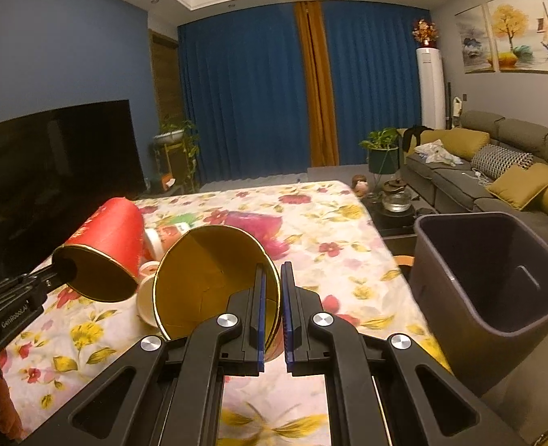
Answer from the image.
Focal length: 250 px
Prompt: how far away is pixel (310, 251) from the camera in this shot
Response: 393mm

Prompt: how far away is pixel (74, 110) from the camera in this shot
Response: 1075mm

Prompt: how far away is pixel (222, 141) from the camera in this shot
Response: 3255mm

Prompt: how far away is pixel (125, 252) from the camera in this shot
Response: 165mm

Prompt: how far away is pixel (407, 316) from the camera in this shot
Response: 237mm

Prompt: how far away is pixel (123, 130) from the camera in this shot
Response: 1609mm

